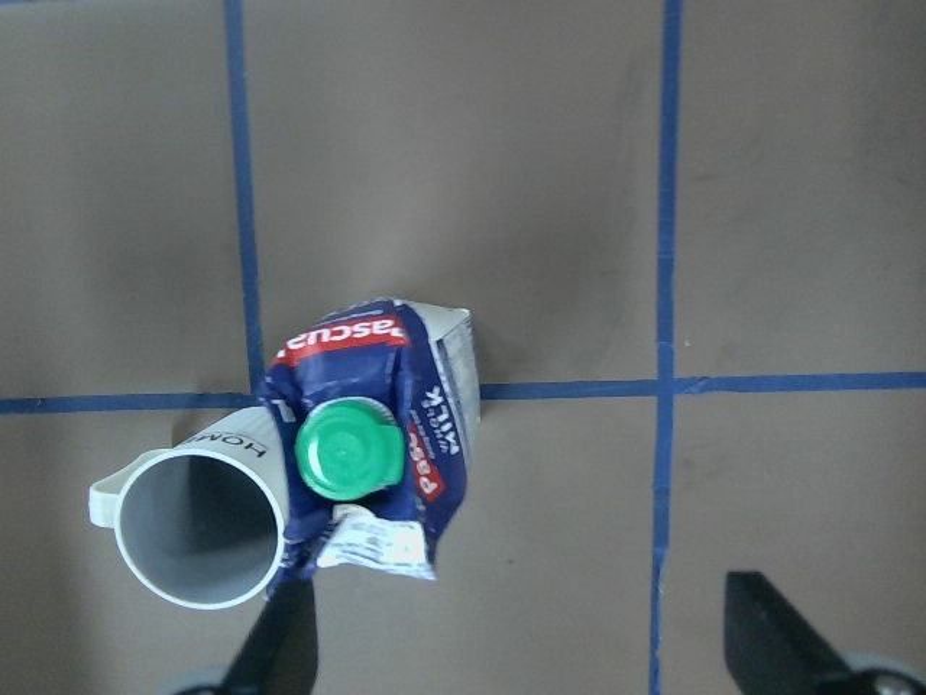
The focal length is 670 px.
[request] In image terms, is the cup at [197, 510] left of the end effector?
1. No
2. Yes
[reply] 2. Yes
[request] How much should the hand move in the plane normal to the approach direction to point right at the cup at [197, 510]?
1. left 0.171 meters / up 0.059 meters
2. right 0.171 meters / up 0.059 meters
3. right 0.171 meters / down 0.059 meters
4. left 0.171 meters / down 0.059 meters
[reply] 4. left 0.171 meters / down 0.059 meters
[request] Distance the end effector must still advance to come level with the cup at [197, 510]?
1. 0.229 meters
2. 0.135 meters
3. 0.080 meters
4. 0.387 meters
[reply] 1. 0.229 meters
